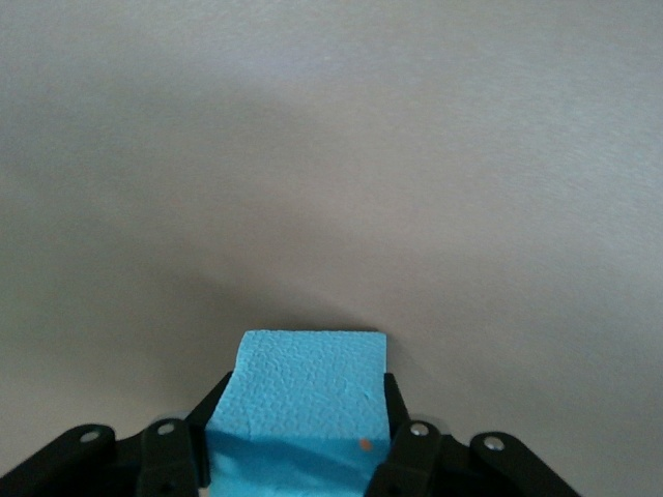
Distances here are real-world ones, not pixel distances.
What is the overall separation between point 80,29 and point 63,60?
0.52 inches

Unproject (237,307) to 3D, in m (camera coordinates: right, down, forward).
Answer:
(-0.041, 0.023, 0.170)

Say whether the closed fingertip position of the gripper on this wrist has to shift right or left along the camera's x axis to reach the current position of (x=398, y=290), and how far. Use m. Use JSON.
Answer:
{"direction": "right", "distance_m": 0.036}

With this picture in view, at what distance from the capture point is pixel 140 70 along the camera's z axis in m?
0.147

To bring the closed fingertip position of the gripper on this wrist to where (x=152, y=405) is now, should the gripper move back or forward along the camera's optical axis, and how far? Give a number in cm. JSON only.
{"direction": "forward", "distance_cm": 2.6}

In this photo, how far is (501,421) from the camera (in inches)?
6.85

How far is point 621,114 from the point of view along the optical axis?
0.444ft

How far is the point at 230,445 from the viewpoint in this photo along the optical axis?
113 millimetres

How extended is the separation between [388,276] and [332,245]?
2.6cm

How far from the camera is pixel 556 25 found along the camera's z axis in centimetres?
13.0

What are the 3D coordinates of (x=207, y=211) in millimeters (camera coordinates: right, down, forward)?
(-51, -16, 160)

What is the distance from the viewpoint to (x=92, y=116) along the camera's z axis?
0.503 feet

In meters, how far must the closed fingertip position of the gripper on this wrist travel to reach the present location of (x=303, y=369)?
0.036

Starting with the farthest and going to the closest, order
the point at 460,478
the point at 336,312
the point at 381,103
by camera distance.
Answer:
the point at 336,312, the point at 381,103, the point at 460,478

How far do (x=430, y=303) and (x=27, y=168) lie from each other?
0.173 m

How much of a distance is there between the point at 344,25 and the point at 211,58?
0.049m

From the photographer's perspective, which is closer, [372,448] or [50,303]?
[372,448]

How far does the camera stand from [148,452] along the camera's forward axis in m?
0.101

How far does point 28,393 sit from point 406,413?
187 mm

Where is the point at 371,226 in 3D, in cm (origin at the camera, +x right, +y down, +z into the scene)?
(1.4, -1.0, 15.5)

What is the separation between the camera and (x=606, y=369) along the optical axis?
16.2cm

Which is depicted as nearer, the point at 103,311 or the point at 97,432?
the point at 97,432

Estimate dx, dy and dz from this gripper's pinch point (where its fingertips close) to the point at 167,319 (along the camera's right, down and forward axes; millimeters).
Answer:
(-63, -33, 11)

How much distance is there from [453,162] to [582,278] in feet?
0.222

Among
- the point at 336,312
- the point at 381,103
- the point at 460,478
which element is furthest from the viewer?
the point at 336,312

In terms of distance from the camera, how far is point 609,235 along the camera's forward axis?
147mm
